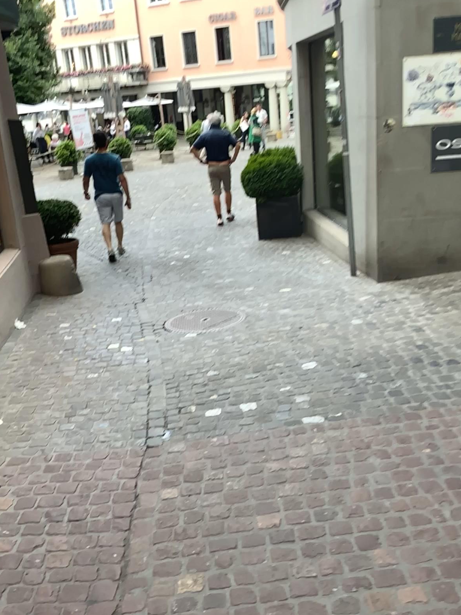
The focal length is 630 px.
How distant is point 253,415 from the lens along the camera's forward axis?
3.68 meters

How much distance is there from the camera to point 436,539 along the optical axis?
2400 millimetres

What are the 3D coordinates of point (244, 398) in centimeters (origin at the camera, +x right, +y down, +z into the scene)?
(9, 57, 392)

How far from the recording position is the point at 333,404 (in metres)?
3.69

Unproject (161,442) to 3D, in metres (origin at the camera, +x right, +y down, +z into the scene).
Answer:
(-0.38, 0.75, 3.48)

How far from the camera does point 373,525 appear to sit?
99.9 inches

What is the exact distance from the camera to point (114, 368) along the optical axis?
4.54 m

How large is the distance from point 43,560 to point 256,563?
0.85 meters

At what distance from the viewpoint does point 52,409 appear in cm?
395

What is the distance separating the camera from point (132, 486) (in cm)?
303

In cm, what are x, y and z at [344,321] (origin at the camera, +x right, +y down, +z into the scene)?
(89, 11, 488)

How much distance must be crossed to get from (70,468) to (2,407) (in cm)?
101

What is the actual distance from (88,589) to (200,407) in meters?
1.62

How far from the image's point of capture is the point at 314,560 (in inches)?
93.5

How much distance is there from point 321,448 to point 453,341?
1.57 meters

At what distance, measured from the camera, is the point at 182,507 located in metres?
2.82
